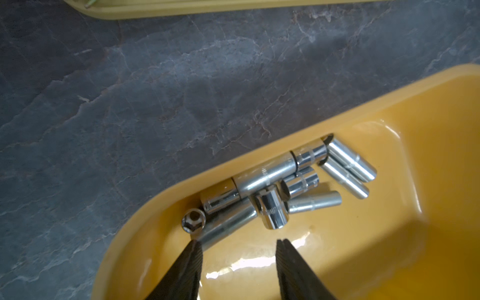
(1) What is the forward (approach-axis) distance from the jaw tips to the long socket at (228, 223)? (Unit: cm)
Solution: 1.8
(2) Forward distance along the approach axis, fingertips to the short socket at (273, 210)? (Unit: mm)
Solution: 26
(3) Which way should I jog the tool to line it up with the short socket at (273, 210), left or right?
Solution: right
